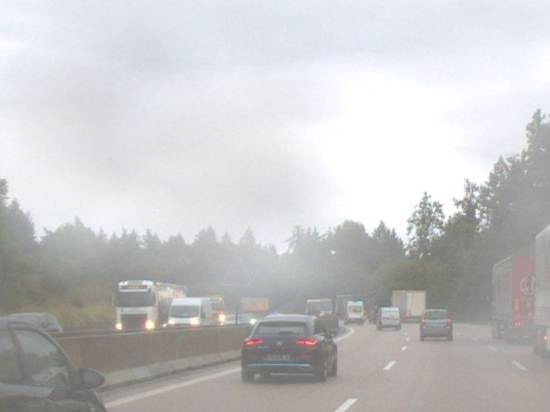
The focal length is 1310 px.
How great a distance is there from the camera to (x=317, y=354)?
2649 centimetres

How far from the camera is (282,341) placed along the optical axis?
26.4 meters

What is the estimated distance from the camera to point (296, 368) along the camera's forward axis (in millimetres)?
26253

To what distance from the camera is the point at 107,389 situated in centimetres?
2602

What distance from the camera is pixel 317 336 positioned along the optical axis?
26.4 m

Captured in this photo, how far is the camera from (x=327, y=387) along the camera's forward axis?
26.1m
